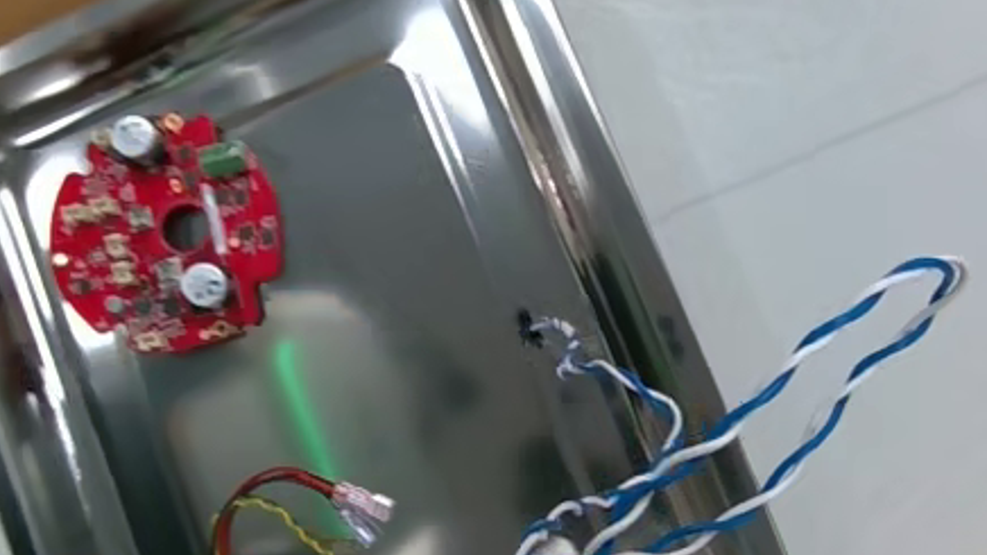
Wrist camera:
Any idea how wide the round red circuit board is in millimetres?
88
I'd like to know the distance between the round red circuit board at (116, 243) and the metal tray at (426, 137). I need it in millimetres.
125
